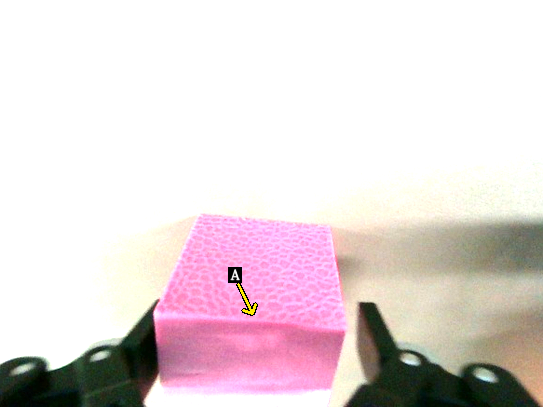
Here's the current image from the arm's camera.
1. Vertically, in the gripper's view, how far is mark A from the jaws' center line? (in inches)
Up by 1.1 inches.
